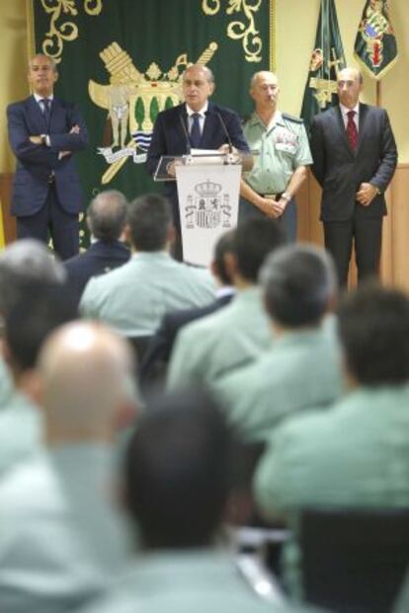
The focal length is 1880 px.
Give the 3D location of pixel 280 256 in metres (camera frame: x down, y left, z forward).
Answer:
(-0.12, -0.18, 4.51)

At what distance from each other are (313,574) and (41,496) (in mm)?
978

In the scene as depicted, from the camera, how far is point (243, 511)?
12.3 ft

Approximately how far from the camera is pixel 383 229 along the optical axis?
14320 mm

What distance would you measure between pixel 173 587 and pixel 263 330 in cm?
300

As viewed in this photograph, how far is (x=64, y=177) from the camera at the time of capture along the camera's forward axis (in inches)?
486

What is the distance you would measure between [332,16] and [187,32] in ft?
3.59

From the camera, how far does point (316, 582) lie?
3.42 metres

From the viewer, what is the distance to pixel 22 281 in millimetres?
5353

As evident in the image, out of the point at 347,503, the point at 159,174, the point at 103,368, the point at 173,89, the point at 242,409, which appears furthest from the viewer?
the point at 173,89

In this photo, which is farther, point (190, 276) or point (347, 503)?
point (190, 276)

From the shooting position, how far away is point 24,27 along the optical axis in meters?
14.1

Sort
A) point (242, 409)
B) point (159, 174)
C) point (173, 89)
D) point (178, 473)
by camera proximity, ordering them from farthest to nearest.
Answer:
point (173, 89), point (159, 174), point (242, 409), point (178, 473)

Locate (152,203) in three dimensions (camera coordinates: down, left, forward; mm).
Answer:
(-374, 189, 6849)

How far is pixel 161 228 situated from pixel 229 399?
266 cm

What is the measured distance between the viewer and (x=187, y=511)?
202cm

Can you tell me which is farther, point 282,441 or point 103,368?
point 282,441

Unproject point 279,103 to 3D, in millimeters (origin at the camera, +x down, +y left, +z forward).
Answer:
(-1537, -563, 14196)

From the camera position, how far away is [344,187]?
1237 centimetres

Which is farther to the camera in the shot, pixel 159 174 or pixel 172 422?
pixel 159 174

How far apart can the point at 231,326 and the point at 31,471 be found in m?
2.18

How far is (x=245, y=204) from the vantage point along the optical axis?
12.2 metres

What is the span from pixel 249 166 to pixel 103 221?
330 centimetres
